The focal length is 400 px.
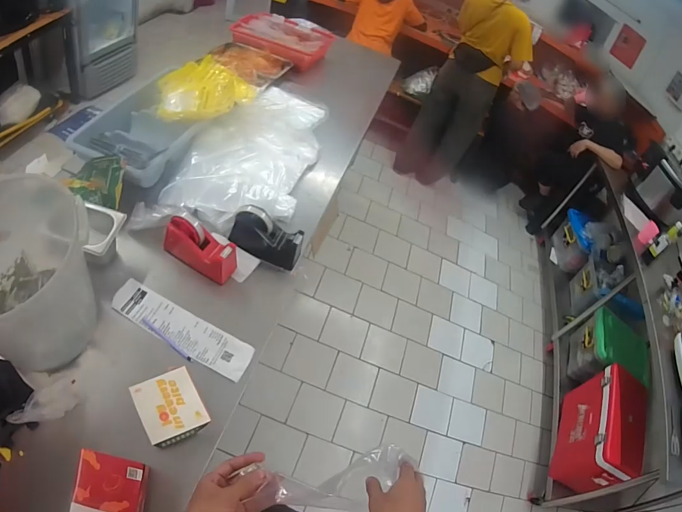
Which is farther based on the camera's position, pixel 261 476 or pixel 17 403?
pixel 17 403

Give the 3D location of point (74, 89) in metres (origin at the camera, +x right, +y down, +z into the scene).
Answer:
(-1.767, -1.164, 2.070)

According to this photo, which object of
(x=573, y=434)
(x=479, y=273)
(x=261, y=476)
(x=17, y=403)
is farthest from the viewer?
(x=479, y=273)

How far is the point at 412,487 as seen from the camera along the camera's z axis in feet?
1.538

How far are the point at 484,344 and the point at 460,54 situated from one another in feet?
5.266

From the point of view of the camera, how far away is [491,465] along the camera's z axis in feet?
5.178

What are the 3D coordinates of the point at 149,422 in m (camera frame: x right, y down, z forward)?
(-0.303, 0.273, 0.547)

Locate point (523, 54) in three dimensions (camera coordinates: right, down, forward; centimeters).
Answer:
(104.7, -109.5, 181.8)

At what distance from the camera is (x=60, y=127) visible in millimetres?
1009

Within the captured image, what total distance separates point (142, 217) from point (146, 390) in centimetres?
42.1

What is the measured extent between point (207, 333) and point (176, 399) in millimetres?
165

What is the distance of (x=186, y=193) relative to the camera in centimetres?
88.0

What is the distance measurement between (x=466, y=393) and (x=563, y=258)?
4.035 feet

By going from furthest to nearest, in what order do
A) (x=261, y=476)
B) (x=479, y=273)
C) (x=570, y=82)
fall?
(x=570, y=82)
(x=479, y=273)
(x=261, y=476)

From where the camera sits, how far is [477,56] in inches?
77.72

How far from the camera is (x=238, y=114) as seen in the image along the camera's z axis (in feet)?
3.454

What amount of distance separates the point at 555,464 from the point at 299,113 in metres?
1.815

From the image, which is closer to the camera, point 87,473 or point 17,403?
point 87,473

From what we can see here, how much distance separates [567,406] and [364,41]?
7.888ft

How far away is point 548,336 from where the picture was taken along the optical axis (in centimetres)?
215.3

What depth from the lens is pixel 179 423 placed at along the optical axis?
56.4 centimetres

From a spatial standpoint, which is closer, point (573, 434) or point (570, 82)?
point (573, 434)

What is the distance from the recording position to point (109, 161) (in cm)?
77.8
